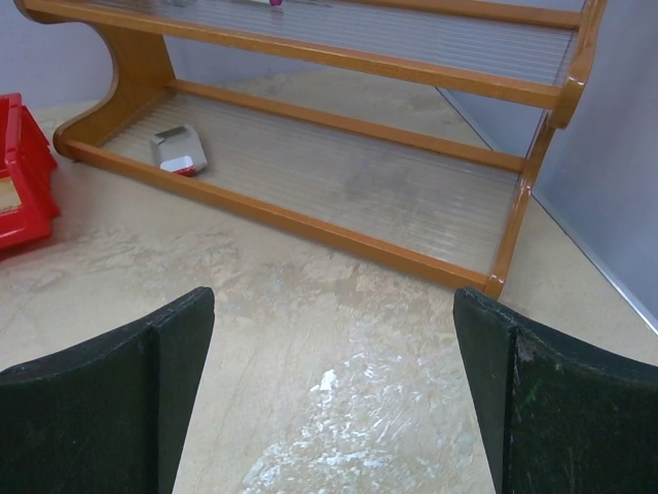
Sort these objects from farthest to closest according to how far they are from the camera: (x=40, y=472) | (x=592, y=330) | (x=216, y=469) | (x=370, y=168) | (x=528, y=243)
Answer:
(x=370, y=168) → (x=528, y=243) → (x=592, y=330) → (x=216, y=469) → (x=40, y=472)

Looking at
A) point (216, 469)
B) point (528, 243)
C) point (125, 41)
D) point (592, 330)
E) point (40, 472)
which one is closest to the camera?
point (40, 472)

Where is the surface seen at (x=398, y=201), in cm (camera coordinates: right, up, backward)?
(6.3, 5.2, -41.0)

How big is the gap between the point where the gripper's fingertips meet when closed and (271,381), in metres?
0.16

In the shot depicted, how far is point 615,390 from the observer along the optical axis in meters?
0.06

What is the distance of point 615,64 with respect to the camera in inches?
13.61

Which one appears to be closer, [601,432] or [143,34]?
[601,432]

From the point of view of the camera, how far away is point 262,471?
0.25 m

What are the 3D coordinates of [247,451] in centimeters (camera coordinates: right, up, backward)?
(-5.6, -12.6, -25.5)

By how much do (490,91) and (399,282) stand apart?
0.536ft

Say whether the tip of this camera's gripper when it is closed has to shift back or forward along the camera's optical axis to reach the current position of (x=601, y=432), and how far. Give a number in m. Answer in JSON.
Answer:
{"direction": "back", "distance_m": 0.083}

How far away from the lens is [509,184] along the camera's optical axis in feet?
1.39

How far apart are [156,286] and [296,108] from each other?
11.17 inches

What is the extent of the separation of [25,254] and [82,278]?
0.240ft

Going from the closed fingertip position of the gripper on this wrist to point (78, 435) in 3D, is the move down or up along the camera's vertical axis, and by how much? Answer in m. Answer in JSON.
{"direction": "down", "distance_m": 0.017}

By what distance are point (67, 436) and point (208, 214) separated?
13.82 inches

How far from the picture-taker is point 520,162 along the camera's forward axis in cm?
41.5

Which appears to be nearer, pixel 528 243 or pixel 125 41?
pixel 528 243

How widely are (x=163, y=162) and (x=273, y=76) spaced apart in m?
0.26

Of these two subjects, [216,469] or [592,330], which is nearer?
[216,469]

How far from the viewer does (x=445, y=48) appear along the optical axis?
298mm

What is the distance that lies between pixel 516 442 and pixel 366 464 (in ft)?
0.57

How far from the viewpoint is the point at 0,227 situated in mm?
347

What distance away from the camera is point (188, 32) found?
0.33 m

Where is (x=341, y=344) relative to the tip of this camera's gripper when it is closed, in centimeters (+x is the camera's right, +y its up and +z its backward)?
(0.6, -5.3, -15.5)

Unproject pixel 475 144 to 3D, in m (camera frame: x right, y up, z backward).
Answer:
(0.166, 0.128, -0.479)

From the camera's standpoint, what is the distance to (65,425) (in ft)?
0.22
